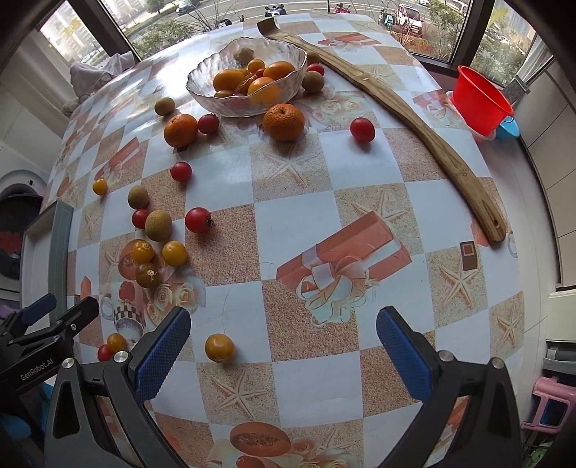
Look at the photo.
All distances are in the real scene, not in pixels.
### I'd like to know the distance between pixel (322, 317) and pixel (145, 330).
Straight line: 16.2 cm.

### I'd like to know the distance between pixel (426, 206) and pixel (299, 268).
Straight line: 12.3 cm.

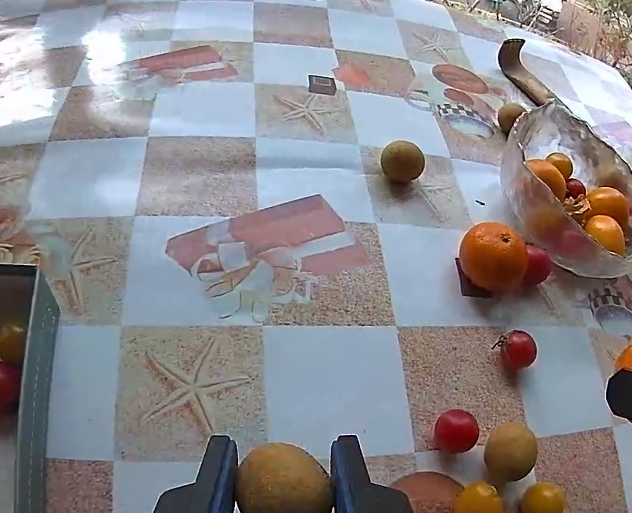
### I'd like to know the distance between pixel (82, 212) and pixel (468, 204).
Straight line: 23.2 cm.

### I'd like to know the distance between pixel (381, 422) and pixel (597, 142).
Straight line: 26.4 cm.

